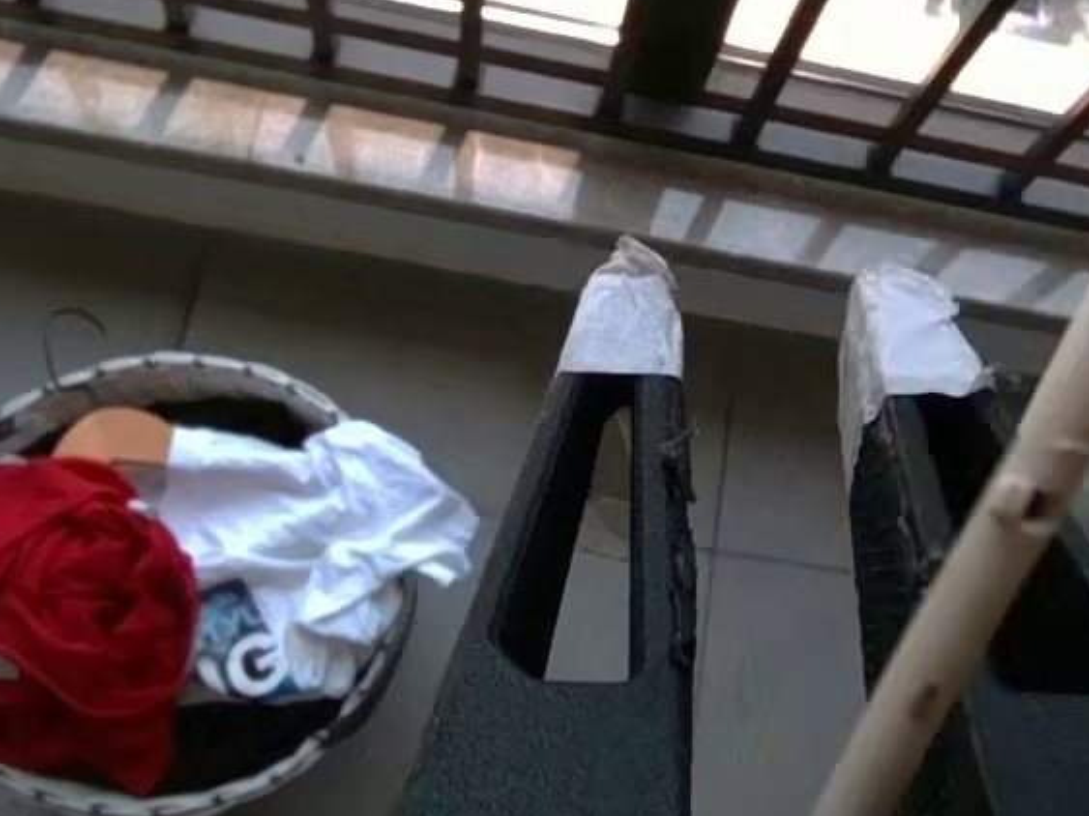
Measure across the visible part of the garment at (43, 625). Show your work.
Actual size: about 22.4 cm
Endpoints: (15, 767), (77, 462)
Size in the image = sqrt((77 - 15)^2 + (767 - 462)^2) = 311 px
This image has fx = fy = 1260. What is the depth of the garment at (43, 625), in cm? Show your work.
Depth = focal length * actual size / size in the image = 1260 * 22.4 / 311 = 90.8 cm
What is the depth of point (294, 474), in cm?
96.8
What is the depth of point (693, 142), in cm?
114.9
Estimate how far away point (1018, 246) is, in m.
1.210
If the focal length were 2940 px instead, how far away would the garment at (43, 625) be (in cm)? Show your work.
Depth = focal length * actual size / size in the image = 2940 * 22.4 / 311 = 211.8 cm
